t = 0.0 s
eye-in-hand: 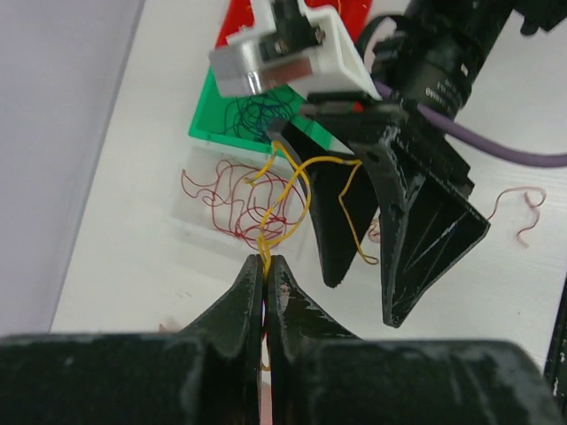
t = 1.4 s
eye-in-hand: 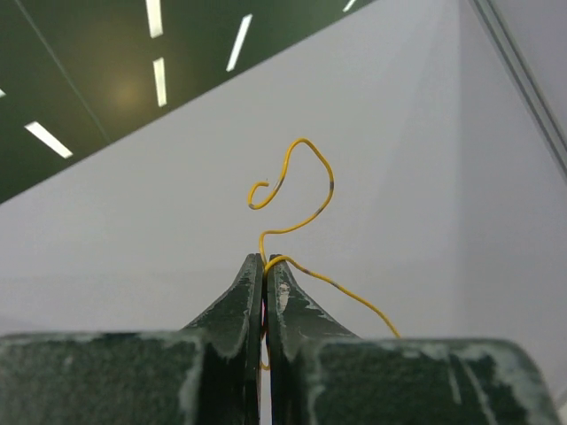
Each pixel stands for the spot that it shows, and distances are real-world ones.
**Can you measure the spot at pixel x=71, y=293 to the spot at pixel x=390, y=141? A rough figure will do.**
650 mm

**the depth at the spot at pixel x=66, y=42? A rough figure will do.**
795 mm

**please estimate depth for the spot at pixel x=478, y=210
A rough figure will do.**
827 mm

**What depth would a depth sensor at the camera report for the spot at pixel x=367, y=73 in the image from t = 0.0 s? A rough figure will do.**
185 mm

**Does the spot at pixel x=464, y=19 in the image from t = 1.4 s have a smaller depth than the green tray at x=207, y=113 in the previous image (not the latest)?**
no

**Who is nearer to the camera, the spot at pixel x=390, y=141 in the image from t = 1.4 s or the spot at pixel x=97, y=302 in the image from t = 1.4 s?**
the spot at pixel x=97, y=302 in the image from t = 1.4 s

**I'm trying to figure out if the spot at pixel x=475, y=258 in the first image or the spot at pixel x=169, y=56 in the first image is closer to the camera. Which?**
the spot at pixel x=475, y=258 in the first image

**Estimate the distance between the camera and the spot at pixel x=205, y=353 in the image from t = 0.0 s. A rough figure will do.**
35 mm

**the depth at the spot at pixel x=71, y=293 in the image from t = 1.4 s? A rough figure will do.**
615 mm

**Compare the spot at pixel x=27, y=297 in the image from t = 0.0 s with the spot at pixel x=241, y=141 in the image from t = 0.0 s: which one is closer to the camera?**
the spot at pixel x=241, y=141 in the image from t = 0.0 s

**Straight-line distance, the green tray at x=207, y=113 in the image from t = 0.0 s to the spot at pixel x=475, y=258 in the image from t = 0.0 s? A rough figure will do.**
383 mm

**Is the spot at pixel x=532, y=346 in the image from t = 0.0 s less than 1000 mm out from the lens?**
yes

